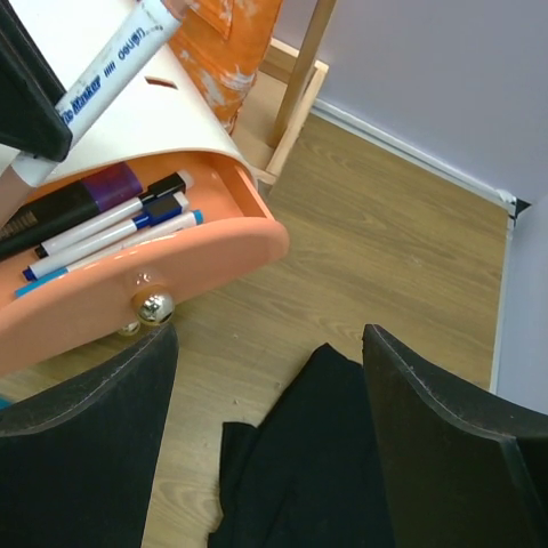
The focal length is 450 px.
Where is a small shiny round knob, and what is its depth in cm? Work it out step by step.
Location: (152, 303)
Endpoints: (136, 313), (172, 298)
Apparent span = √((172 - 136)² + (313 - 298)²) = 39 px
Physical span ≈ 2.1 cm
Depth = focal length · physical span / apparent span = 450 · 2.1 / 39 = 24.2 cm
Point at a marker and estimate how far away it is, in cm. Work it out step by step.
Location: (180, 182)
Endpoints: (36, 251), (190, 177)
Apparent span = √((190 - 36)² + (251 - 177)²) = 171 px
Physical span ≈ 10.9 cm
Depth = focal length · physical span / apparent span = 450 · 10.9 / 171 = 28.7 cm
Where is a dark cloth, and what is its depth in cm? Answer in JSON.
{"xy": [301, 484], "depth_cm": 40.8}
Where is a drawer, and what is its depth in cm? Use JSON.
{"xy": [0, 333], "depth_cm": 20.4}
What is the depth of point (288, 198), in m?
0.569
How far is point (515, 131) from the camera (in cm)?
61.3
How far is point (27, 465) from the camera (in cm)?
6.5
